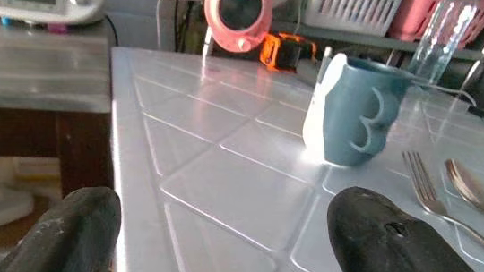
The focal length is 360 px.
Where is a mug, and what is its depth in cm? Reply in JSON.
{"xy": [358, 93], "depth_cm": 30.3}
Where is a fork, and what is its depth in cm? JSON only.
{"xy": [426, 193], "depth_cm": 32.3}
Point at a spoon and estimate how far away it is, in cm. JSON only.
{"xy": [470, 187], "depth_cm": 32.7}
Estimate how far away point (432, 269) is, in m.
0.06
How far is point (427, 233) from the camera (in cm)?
7.1
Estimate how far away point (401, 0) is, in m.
0.77
